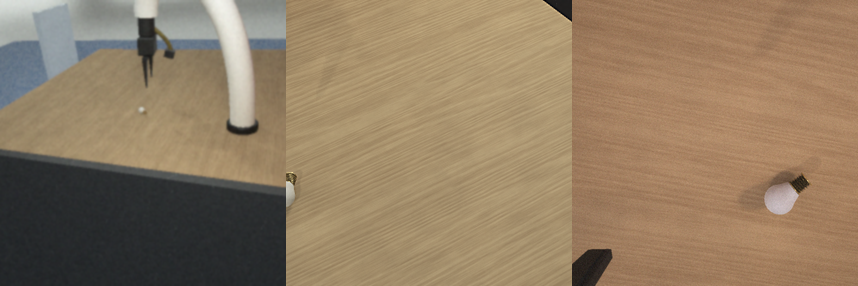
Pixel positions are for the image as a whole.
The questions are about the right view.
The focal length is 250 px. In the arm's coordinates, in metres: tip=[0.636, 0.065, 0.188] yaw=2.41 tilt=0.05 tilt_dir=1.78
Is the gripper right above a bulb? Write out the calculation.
Bulb: at (785, 194)
Going straight down, the gripper lands at: (736, 157)
Offset right in the image ~ 0.034 m
Offset up in the image ~ -0.022 m
Image right, in the arm's axes = (cos(yaw), sin(yaw)) = (cos(2.41), sin(2.41)) = (-0.744, 0.668)
Image up, in the arm's axes = (-sin(yaw), cos(yaw)) = (-0.668, -0.744)
Move = offset right * image right + offset up * image up = 0.034 * (-0.744, 0.668) + (-0.022) * (-0.668, -0.744) = (-0.011, 0.039) m
Target = tip + move = (0.636, 0.065) + (-0.011, 0.039) = (0.625, 0.104) m
Distance to move = sqrt((-0.011)**2 + 0.039**2) = 0.041 m
Lined up (within 0.02 m)? 0.041 >= 0.02, so no
